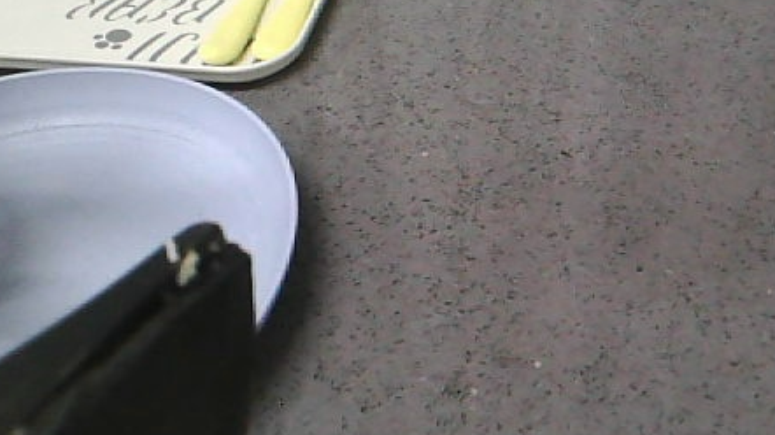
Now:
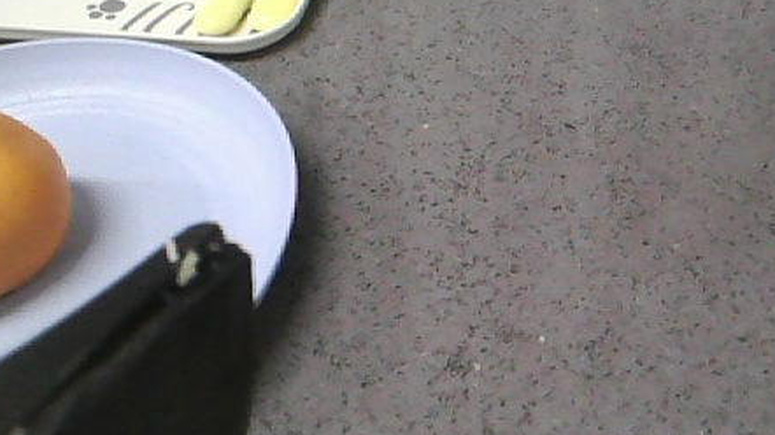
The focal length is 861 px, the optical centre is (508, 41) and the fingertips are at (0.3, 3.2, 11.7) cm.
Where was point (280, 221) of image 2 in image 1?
[281, 248]
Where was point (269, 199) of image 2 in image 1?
[270, 225]
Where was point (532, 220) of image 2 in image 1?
[528, 246]
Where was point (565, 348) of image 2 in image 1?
[560, 372]
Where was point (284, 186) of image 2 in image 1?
[286, 213]
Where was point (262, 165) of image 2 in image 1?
[263, 192]
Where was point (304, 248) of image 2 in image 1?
[304, 274]
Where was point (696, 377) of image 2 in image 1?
[689, 401]
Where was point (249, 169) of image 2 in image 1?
[251, 196]
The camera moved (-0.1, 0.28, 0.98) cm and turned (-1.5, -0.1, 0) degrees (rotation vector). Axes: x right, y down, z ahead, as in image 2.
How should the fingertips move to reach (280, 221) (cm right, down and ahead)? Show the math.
In image 1: (281, 248)
Lens distortion: small
With the camera's turn undone = (281, 248) rotated by (1.5, 0.1, 0) degrees = (284, 224)
Disparity in x = 284 - 280 = 4 px, too small to triangulate
Estimated depth ≈ 31.8 cm
Right of the camera = (x - centre x) × depth / focal length = (280 - 508) × 31.8 / 861 = -8.4 cm
Down from the camera = (y - centre y) × depth / focal length = (221 - 41) × 31.8 / 861 = 6.6 cm
Offset = (right, down, depth) - fingertips = (-8.4, 6.6, 31.8) - (0.3, 3.2, 11.7) = (-8.7, 3.4, 20.1) cm
Between the fingers? no
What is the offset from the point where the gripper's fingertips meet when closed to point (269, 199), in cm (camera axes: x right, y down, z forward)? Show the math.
In image 1: (270, 225)
Lens distortion: small
With the camera's turn undone = (270, 225) rotated by (1.5, 0.1, 0) degrees = (273, 201)
Disparity in x = 273 - 269 = 4 px, too small to triangulate
Estimated depth ≈ 33.8 cm
Right of the camera = (x - centre x) × depth / focal length = (269 - 508) × 33.8 / 861 = -9.4 cm
Down from the camera = (y - centre y) × depth / focal length = (199 - 41) × 33.8 / 861 = 6.2 cm
Offset = (right, down, depth) - fingertips = (-9.4, 6.2, 33.8) - (0.3, 3.2, 11.7) = (-9.7, 3.0, 22.1) cm
Between the fingers? no
